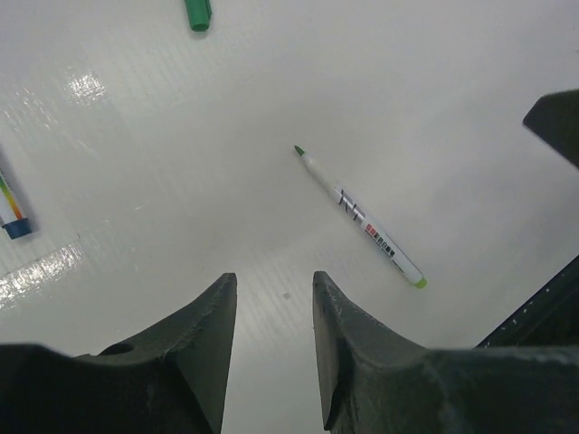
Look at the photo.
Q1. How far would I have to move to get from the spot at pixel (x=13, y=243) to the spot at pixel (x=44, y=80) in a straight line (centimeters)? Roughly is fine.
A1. 8 centimeters

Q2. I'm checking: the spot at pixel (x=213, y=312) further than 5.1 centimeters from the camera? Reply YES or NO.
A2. YES

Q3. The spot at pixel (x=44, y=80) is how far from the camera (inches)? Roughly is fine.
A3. 7 inches

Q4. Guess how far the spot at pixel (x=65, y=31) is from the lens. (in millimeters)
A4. 175 millimeters

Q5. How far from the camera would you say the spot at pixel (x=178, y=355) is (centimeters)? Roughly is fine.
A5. 7 centimeters

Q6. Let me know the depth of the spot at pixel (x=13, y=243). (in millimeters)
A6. 169 millimeters

